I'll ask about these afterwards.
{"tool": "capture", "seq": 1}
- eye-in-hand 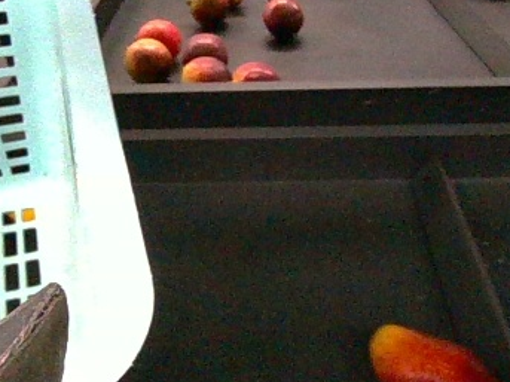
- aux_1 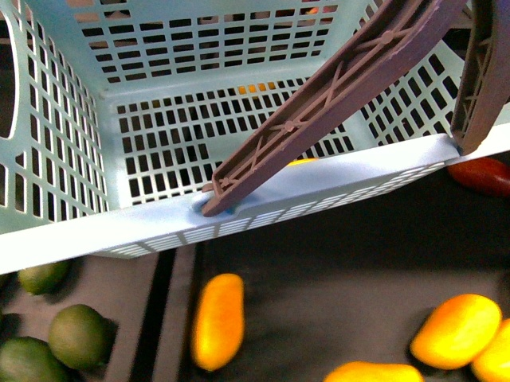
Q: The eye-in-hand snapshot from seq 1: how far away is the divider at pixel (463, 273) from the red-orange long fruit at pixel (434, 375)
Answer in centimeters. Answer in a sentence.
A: The estimated distance from the divider at pixel (463, 273) to the red-orange long fruit at pixel (434, 375) is 13.1 centimeters.
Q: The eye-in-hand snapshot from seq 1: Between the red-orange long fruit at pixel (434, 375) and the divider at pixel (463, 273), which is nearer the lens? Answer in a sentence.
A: Checking the divider at pixel (463, 273) against the red-orange long fruit at pixel (434, 375), the one with less depth is the red-orange long fruit.
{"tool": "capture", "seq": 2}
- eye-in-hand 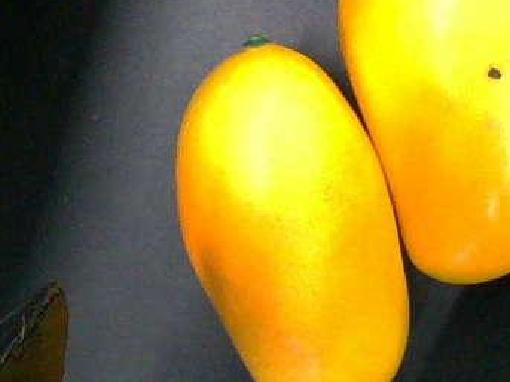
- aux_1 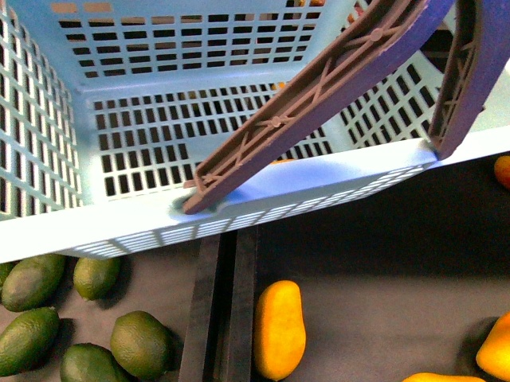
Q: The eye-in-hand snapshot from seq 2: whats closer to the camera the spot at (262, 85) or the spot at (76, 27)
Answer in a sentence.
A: Depth-wise, of the spot at (262, 85) and the spot at (76, 27), the nearer is the spot at (262, 85).
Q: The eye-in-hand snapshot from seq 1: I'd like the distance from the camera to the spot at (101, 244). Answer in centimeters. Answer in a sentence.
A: The spot at (101, 244) has a depth from the camera of 20.5 centimeters.
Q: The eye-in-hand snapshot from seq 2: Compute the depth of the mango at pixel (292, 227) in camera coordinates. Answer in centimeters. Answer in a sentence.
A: From the lens, the mango at pixel (292, 227) is about 14.5 centimeters away.
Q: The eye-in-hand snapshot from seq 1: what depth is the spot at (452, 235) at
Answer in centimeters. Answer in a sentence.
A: By my estimate, the spot at (452, 235) is 62.0 centimeters from the camera.
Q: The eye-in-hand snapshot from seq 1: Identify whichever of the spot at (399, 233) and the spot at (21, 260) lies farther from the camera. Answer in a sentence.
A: Checking the spot at (399, 233) against the spot at (21, 260), the farther from the camera turns out to be the spot at (399, 233).
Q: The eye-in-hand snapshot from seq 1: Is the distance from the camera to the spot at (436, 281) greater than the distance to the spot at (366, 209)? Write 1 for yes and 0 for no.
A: 0
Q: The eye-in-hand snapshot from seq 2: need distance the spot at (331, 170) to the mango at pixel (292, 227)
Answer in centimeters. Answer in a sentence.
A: As the crow flies, the spot at (331, 170) to the mango at pixel (292, 227) is 1.7 centimeters.
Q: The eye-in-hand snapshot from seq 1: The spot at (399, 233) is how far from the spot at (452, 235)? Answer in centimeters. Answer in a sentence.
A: distance from the spot at (452, 235) to the spot at (399, 233) is roughly 9.5 centimeters
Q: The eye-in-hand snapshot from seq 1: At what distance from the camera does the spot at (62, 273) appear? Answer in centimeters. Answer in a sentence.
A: The spot at (62, 273) appears at a camera distance of 39.8 centimeters.
